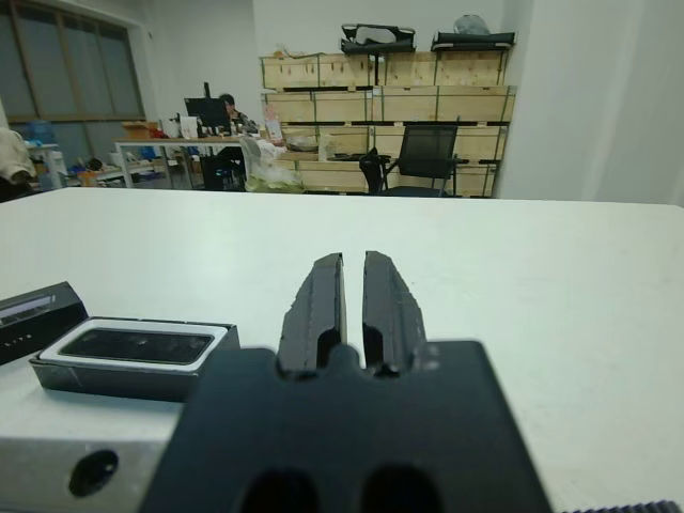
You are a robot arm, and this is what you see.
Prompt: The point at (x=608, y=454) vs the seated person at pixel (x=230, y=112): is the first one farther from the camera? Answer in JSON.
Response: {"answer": false}

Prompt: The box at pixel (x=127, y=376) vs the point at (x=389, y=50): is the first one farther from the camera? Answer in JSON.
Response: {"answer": false}

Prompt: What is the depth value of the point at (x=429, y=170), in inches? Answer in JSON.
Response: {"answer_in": 93.4}

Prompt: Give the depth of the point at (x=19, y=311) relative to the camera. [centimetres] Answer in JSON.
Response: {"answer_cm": 21.5}

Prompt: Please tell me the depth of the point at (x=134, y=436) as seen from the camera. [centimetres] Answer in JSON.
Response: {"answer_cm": 16.0}

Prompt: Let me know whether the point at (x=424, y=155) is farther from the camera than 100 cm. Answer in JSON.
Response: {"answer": true}

